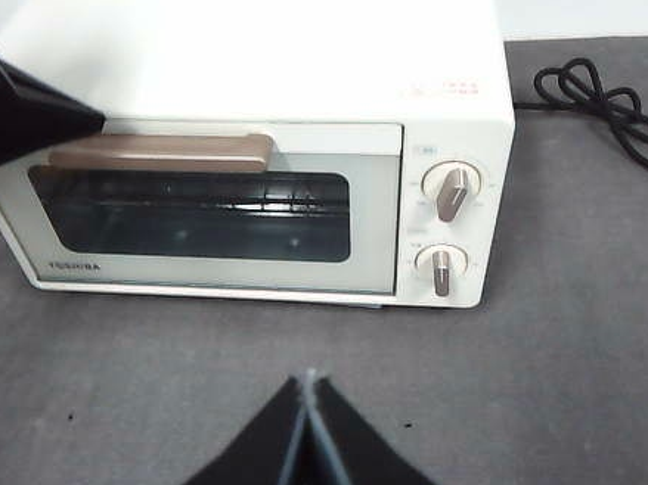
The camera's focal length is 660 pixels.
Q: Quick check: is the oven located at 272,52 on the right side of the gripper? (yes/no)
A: No
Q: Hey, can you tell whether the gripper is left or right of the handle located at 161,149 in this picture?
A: Right
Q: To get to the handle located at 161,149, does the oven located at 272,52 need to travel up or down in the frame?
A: Down
